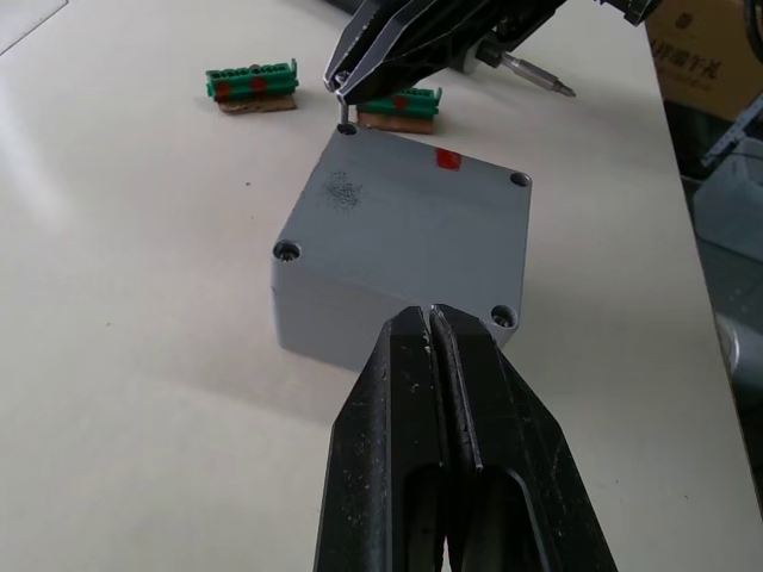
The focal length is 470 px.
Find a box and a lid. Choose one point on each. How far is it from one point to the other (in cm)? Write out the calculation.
Box: pixel (394, 255), depth ~ 14.7 cm
Lid: pixel (411, 209), depth ~ 16.0 cm
Difference in the image plane ~ 1.8 cm
Depth difference = 16.0 - 14.7 = 1.3 cm
Distance = sqrt(difference in the image plane**2 + depth difference**2) = sqrt(1.8**2 + 1.3**2) = 2.2 cm
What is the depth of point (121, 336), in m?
0.178
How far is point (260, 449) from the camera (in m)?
0.163
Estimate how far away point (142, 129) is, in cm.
24.1
